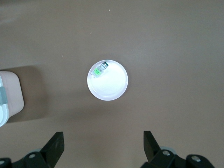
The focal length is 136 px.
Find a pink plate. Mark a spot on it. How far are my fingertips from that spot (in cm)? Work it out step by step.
Where the fingertips would meet: at (103, 133), depth ≈ 16.4 cm
Pink plate: at (108, 87), depth ≈ 62.8 cm
Forward = object depth - fingertip depth = 62.8 - 16.4 = 46.4 cm
Right of the fingertips ≈ -0.8 cm
Down from the fingertips ≈ -4.7 cm
Straight-line distance = √(forward² + right² + down²) = √(46.4² + (-0.8)² + (-4.7)²) = 46.6 cm
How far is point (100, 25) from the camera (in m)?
0.603
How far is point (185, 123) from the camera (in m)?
0.640
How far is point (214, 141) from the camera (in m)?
0.646
